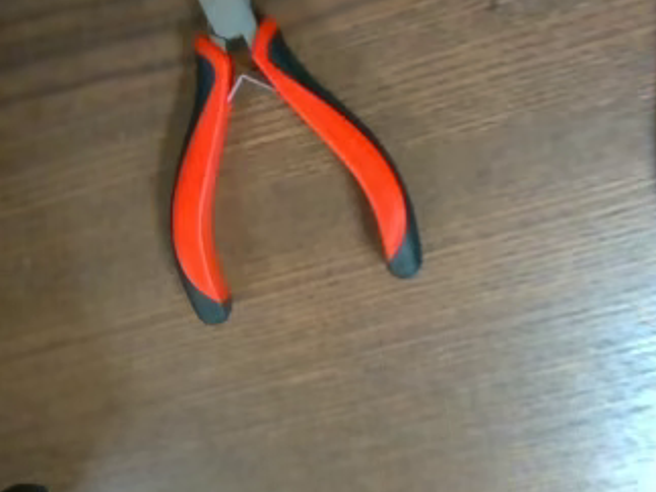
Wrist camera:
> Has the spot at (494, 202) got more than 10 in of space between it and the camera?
no
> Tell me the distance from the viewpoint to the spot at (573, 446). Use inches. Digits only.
8.6
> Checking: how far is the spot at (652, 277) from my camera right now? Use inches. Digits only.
8.0
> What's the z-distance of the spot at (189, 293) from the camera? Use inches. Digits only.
8.0
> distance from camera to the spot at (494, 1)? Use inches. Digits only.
7.4
